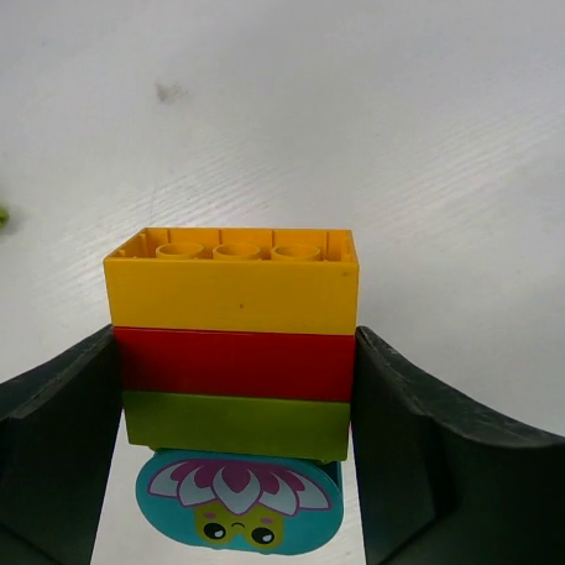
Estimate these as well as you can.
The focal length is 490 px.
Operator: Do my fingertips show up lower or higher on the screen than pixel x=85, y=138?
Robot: lower
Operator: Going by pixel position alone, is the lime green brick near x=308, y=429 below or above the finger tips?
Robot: below
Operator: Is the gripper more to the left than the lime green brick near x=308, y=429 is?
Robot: yes
